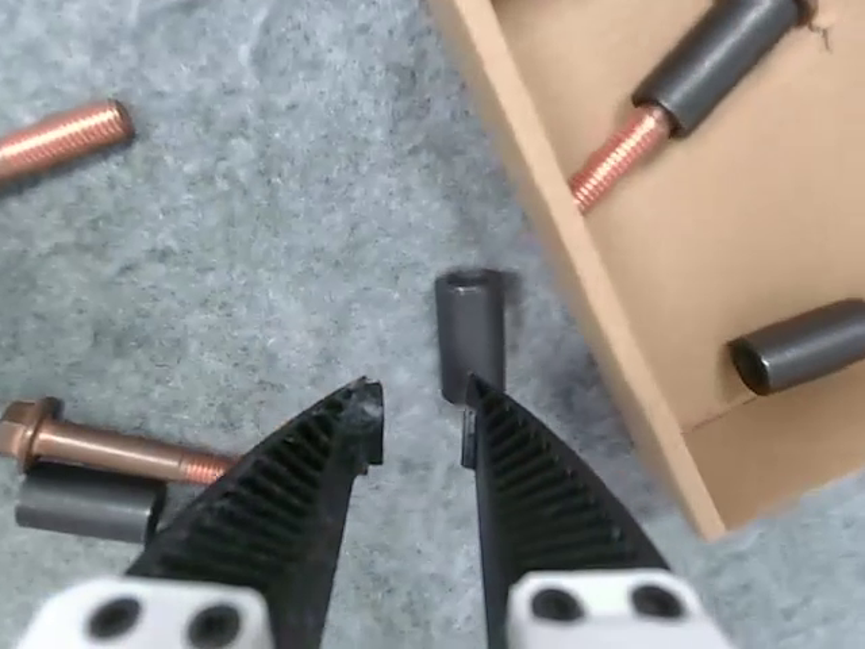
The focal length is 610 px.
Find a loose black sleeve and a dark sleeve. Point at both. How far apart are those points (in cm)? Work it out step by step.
Loose black sleeve: at (469, 331), depth ≈ 16.5 cm
Dark sleeve: at (692, 92), depth ≈ 14.9 cm
Gap across the image ≈ 7.8 cm
Depth gap = 16.5 − 14.9 = 1.6 cm
Straight-line distance = √(gap across the image² + depth gap²) = √(7.8² + 1.6²) = 8.0 cm
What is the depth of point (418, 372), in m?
0.18
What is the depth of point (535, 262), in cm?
17.3
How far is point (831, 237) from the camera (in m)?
0.18
